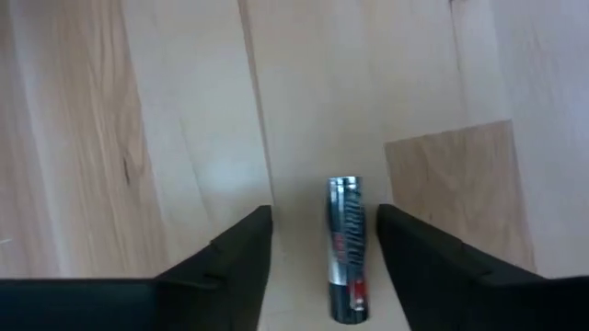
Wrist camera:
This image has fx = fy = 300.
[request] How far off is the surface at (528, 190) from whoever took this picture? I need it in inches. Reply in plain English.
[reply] The camera's distance to the surface at (528, 190) comes out to 3.7 inches.
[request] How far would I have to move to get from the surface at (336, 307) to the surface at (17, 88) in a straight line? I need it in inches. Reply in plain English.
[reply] A string stretched from the surface at (336, 307) to the surface at (17, 88) would measure 5.1 inches.
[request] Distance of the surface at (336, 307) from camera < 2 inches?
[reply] nope
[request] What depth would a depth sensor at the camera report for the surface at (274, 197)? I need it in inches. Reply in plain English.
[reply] The camera is separated from the surface at (274, 197) by 3.8 inches.
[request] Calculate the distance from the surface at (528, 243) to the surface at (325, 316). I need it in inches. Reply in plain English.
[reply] Between the surface at (528, 243) and the surface at (325, 316), the distance is 2.7 inches.
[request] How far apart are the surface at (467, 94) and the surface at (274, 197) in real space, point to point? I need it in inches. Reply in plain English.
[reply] The surface at (467, 94) and the surface at (274, 197) are 2.7 inches apart.
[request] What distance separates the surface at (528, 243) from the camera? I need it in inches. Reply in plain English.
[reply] The surface at (528, 243) has a depth from the camera of 3.7 inches.
